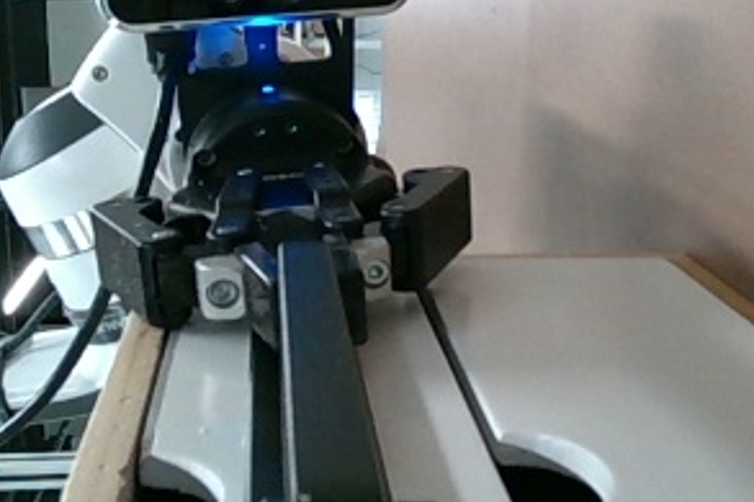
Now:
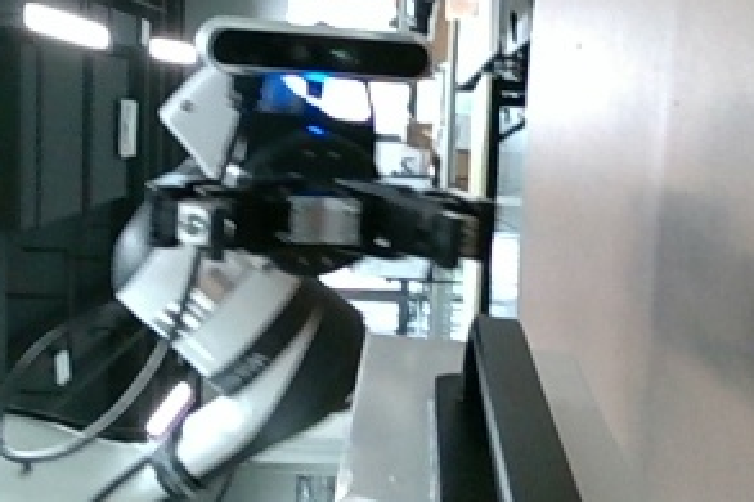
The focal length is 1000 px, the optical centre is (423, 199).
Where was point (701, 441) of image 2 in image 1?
[590, 13]
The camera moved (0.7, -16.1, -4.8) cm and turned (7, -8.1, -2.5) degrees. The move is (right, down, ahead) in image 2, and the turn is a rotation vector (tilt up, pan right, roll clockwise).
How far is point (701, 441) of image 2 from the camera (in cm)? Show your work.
In image 1: (590, 13)
Lens distortion: small
Without the rotation = (590, 13) rotated by (-7, 8.1, 2.5) degrees = (742, 144)
Shift in y = 144 - 441 = -297 px
Pixels from centre = 144 - 199 = -55 px
Depth = (focal length * move down - pixels from centre * move ahead) / shift = (1000 * (-16.1) - (-55) * (-4.8)) / (-297) = (-16100 - 264) / (-297) = -16364 / (-297) = 55.1 cm
